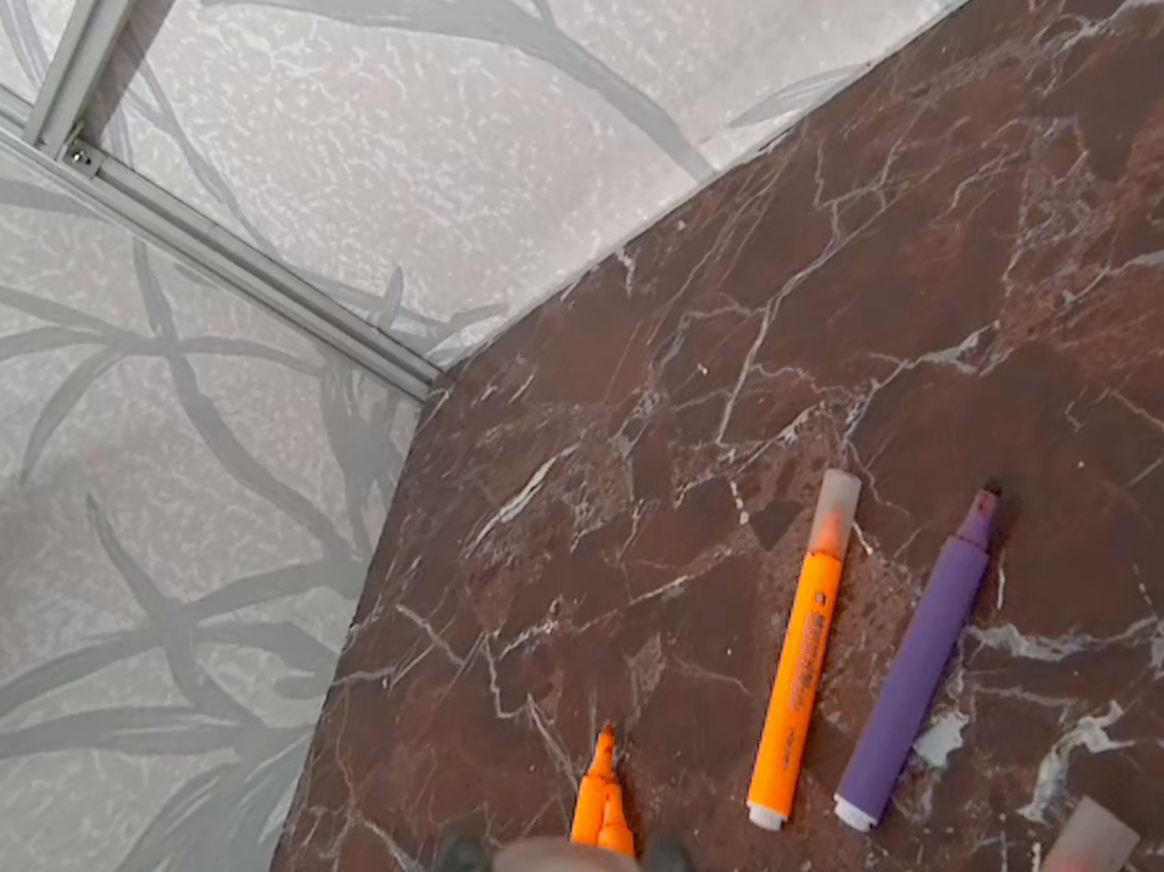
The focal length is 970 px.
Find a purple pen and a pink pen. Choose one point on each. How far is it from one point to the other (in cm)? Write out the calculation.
Purple pen: at (966, 555), depth ≈ 34.0 cm
Pink pen: at (1091, 848), depth ≈ 26.4 cm
Difference across the image ≈ 5.8 cm
Depth difference = 34.0 − 26.4 = 7.6 cm
Total distance = √(difference across the image² + depth difference²) = √(5.8² + 7.6²) = 9.6 cm
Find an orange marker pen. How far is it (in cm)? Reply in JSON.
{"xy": [793, 698], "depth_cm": 37.0}
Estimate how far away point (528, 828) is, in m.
0.478
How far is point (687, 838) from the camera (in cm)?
39.4
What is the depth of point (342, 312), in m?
0.934
